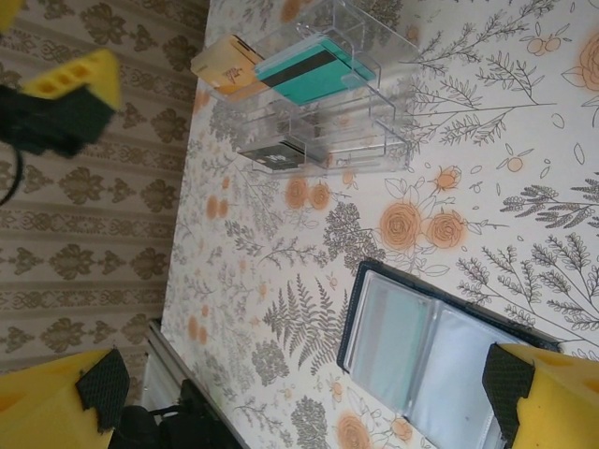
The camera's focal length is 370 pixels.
Tell me how far the end effector's fingertips are from the teal credit card seen at x=309, y=77. No need to be exact.
About 25 cm
